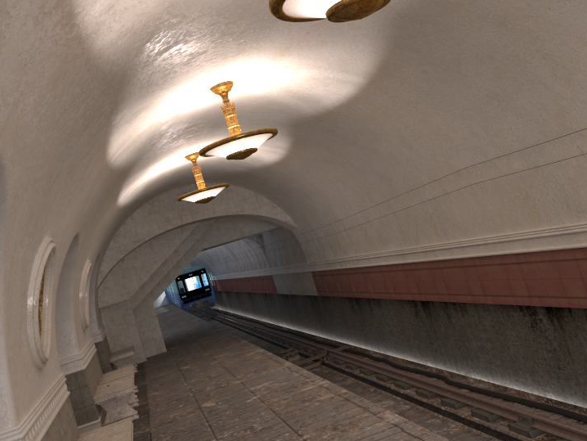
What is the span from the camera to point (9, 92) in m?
3.72

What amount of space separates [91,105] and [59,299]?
586 cm

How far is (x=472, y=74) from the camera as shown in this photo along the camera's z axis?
7.44 meters

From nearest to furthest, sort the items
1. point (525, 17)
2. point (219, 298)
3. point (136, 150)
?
1. point (525, 17)
2. point (136, 150)
3. point (219, 298)

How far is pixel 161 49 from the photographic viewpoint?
6220 millimetres

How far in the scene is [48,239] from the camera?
6871mm

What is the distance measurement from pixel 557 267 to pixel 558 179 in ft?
3.87

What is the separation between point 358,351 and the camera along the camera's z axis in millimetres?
17241

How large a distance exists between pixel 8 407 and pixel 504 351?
716 cm

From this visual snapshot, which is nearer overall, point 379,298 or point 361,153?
point 361,153

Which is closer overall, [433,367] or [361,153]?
[361,153]

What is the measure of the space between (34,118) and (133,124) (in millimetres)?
3775

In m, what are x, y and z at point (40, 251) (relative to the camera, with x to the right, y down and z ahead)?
(-2.31, 0.28, 6.62)

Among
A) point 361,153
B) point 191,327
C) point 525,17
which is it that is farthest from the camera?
point 191,327

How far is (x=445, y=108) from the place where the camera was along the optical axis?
8.46 meters

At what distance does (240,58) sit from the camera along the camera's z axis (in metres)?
7.94

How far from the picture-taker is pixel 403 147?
10253 millimetres

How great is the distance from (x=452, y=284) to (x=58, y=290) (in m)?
5.96

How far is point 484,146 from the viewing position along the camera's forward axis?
27.9 feet

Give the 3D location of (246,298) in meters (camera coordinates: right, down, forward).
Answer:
(-2.17, 3.56, 33.59)

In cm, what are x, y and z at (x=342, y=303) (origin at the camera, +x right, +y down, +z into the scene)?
(121, 203, 1786)

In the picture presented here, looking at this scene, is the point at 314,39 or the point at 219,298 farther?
the point at 219,298

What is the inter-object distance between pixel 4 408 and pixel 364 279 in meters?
10.6
